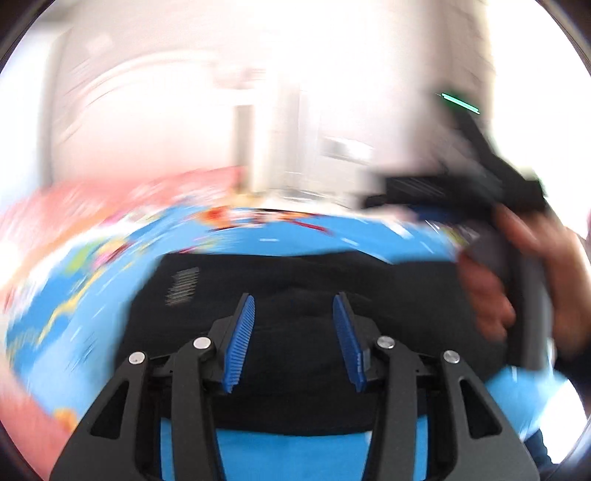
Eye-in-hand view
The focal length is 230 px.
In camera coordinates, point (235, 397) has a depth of 16.2 cm.
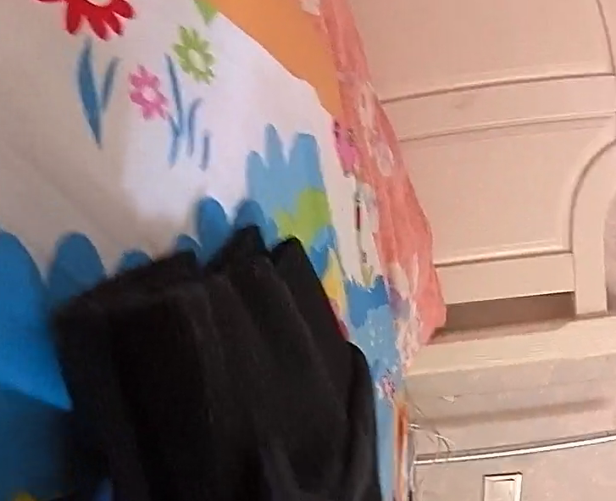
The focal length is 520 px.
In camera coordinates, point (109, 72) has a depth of 11.5 cm.
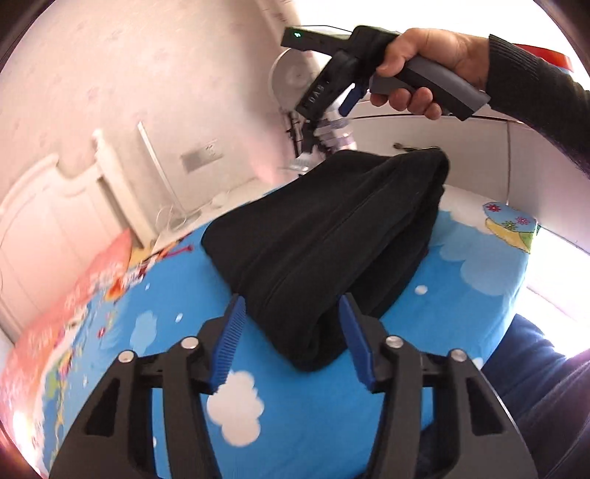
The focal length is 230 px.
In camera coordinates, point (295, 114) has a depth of 82.6 cm.
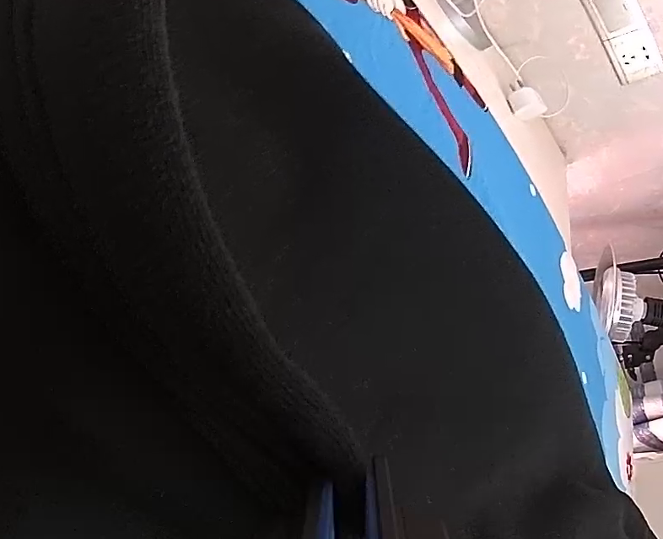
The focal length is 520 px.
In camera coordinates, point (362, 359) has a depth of 19.2 cm.
